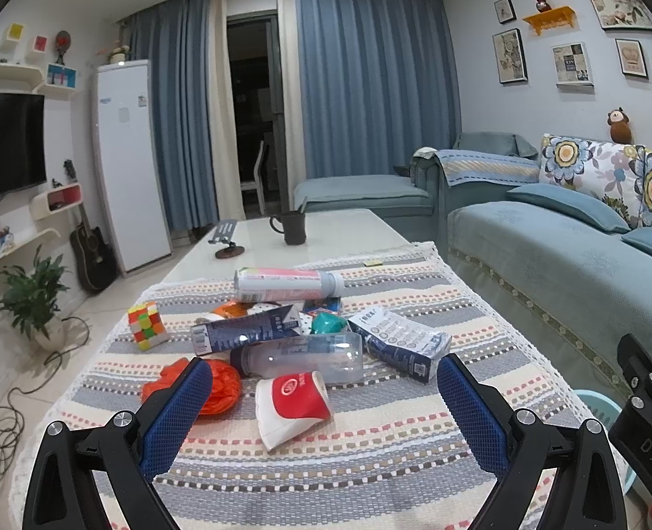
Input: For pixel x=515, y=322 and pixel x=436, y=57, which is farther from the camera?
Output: pixel x=436, y=57
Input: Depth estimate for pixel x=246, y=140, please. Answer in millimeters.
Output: about 3026 mm
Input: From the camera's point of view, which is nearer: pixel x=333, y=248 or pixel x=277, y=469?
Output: pixel x=277, y=469
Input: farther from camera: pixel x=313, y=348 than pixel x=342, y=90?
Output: nope
